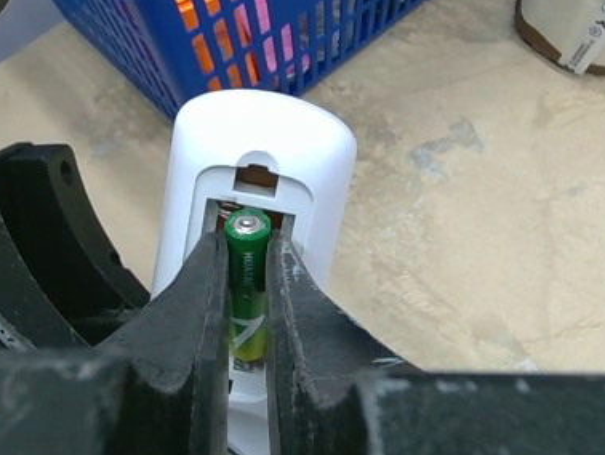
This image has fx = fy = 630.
What depth does the camera see the green battery at x=247, y=228 at (metres)?
Approx. 0.139 meters

